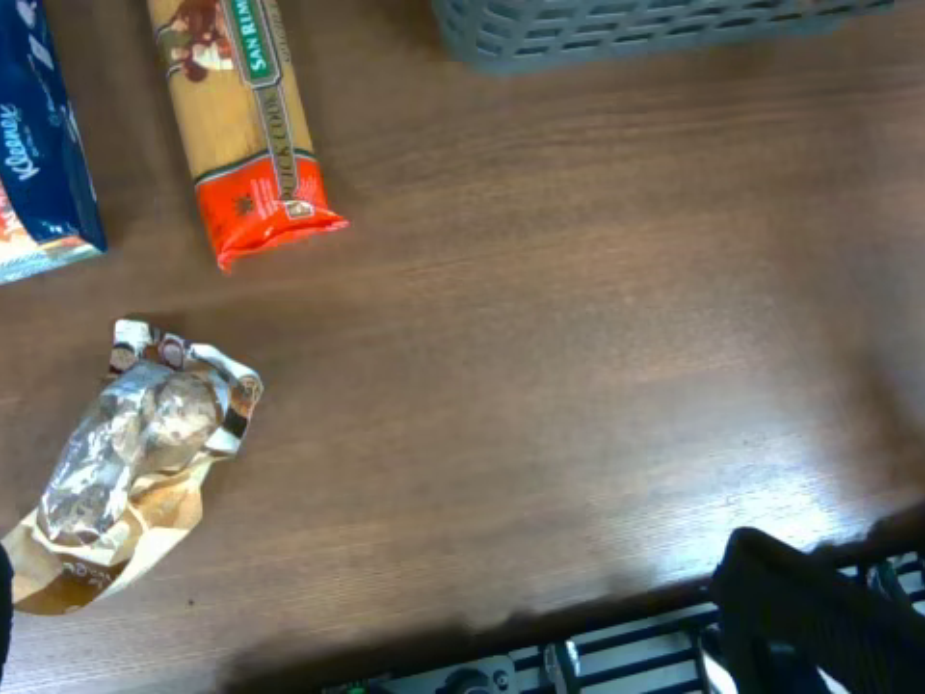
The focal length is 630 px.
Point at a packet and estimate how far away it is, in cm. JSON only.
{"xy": [22, 220], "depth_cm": 35.7}
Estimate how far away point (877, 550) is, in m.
0.450
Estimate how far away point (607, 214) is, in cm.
45.2
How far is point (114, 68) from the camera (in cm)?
42.9
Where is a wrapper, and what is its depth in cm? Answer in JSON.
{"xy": [166, 417], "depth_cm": 36.2}
